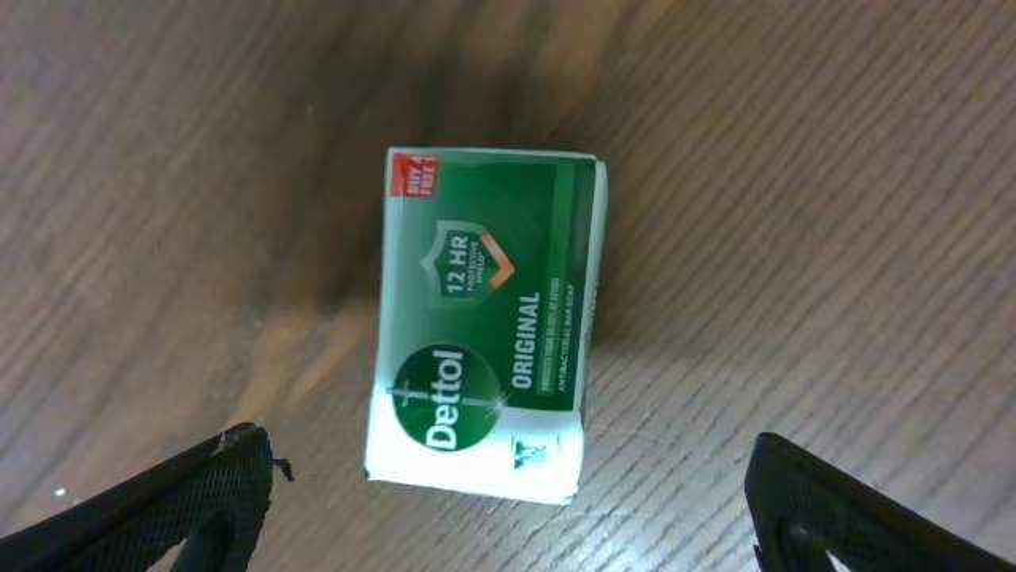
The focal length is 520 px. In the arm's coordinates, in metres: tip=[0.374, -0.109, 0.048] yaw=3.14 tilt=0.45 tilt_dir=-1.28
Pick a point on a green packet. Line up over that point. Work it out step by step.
Green packet: pixel (496, 212)
Where the gripper would land: (520, 428)
Offset right in the image ~ -0.006 m
Offset up in the image ~ 0.052 m
Image right, in the arm's axes = (cos(yaw), sin(yaw)) = (cos(3.14), sin(3.14)) = (-1.000, 0.002)
Image up, in the arm's axes = (-sin(yaw), cos(yaw)) = (-0.002, -1.000)
Move = offset right * image right + offset up * image up = -0.006 * (-1.000, 0.002) + 0.052 * (-0.002, -1.000) = (0.006, -0.052) m
Target = tip + move = (0.374, -0.109) + (0.006, -0.052) = (0.380, -0.161) m
Distance to move = sqrt(0.006**2 + (-0.052)**2) = 0.052 m
Lined up already (within 0.02 m)? 0.052 >= 0.02, so no
